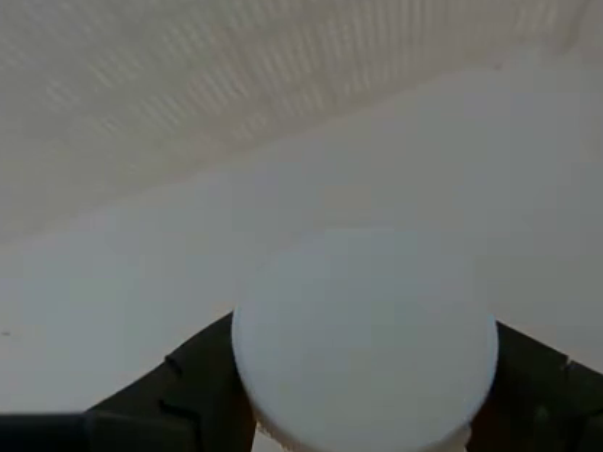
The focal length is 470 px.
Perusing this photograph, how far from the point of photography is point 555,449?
62 mm

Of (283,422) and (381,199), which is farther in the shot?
(381,199)

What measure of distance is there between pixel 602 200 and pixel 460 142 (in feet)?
0.163

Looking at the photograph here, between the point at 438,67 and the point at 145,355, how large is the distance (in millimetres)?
153

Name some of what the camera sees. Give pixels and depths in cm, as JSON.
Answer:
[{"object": "white cap", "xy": [271, 410], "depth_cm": 7.2}]

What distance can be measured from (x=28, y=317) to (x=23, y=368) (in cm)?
2.1

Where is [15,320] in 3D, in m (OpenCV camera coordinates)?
(-0.120, 0.040, 0.195)

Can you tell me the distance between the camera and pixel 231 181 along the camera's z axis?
18.8 centimetres

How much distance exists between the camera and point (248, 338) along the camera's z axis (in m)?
0.078

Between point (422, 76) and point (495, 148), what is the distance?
38 millimetres

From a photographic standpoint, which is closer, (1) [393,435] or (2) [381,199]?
(1) [393,435]

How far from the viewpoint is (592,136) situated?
159 millimetres

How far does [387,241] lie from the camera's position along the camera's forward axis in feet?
0.279

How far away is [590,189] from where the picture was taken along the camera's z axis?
15.4cm

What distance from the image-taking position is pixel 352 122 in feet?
0.598

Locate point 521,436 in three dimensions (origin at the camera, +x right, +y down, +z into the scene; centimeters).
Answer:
(3.3, 3.2, 7.0)

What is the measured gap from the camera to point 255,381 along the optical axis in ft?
0.243
